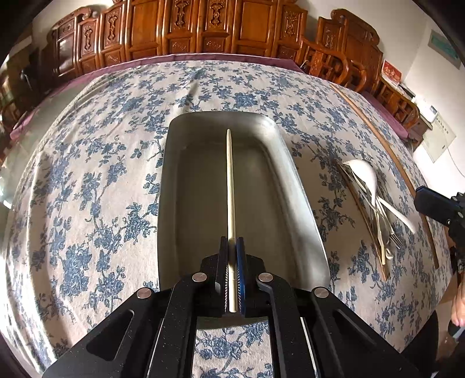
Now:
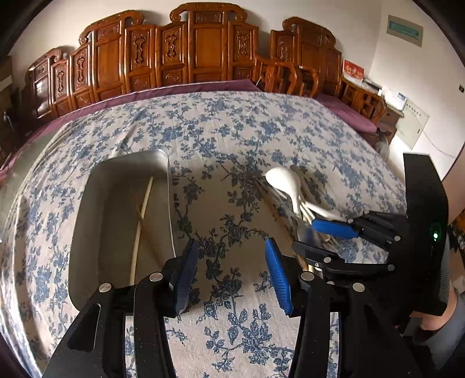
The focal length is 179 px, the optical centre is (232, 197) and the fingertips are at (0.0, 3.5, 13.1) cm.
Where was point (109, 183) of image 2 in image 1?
[186, 143]
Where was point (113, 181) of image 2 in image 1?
[191, 140]
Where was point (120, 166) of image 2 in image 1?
[204, 124]
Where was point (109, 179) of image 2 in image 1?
[188, 137]
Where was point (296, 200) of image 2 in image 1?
[374, 193]
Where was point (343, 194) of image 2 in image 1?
[397, 195]
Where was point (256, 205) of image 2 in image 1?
[343, 192]
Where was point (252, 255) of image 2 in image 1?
[345, 240]
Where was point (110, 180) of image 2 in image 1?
[188, 139]
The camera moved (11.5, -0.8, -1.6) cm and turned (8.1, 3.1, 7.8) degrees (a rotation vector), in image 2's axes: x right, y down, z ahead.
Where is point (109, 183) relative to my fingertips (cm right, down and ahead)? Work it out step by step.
Same point in image 1: (186, 143)
Lens distortion: too large to triangulate
Depth by eye ≈ 23.0 cm
Right of the camera ≈ -19.0 cm
Down from the camera ≈ -2.2 cm
Offset = (right, down, depth) - fingertips = (-19.0, -2.2, 23.0) - (0.0, 3.5, 13.1) = (-19.0, -5.7, 9.9) cm
If I closed now, would that point be between the fingertips? no
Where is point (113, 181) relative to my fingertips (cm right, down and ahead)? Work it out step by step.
Same point in image 1: (191, 140)
Lens distortion: too large to triangulate
Depth by eye ≈ 23.3 cm
Right of the camera ≈ -18.5 cm
Down from the camera ≈ -2.6 cm
Offset = (right, down, depth) - fingertips = (-18.5, -2.6, 23.3) - (0.0, 3.5, 13.1) = (-18.5, -6.1, 10.2) cm
If I closed now, would that point be between the fingertips? no
